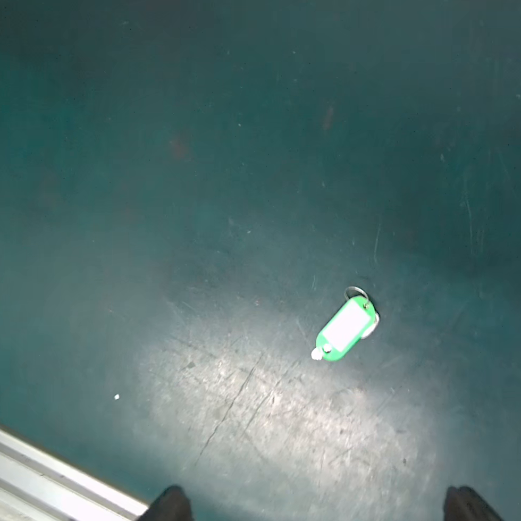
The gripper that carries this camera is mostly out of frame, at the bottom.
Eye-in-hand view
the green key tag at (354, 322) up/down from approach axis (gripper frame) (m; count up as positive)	-0.034
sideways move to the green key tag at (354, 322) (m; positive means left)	-0.027
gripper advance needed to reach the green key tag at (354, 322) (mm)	155
